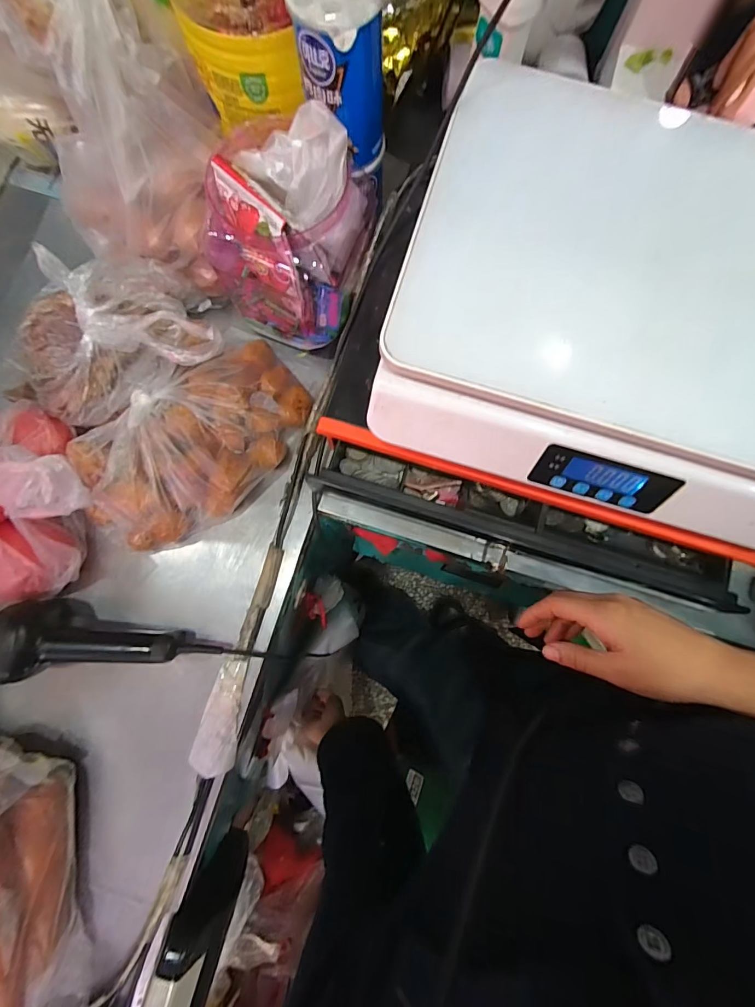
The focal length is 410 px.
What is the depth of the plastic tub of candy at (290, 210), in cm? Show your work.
Edges: (308, 101), (308, 350)
Actual size ~ 23.0 cm
Size in the image = 350 - 101 = 249 px
Depth = focal length * actual size / size in the image = 410 * 23.0 / 249 = 37.9 cm
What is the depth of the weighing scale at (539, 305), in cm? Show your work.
Edges: (384, 316), (754, 422)
Actual size ~ 29.8 cm
Size in the image = sqrt((754 - 384)**2 + (422 - 316)**2) = 385 px
Depth = focal length * actual size / size in the image = 410 * 29.8 / 385 = 31.7 cm
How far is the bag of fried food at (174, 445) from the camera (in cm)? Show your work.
Edges: (95, 523), (290, 371)
Actual size ~ 25.6 cm
Size in the image = sqrt((290 - 95)**2 + (523 - 371)**2) = 247 px
Depth = focal length * actual size / size in the image = 410 * 25.6 / 247 = 42.5 cm
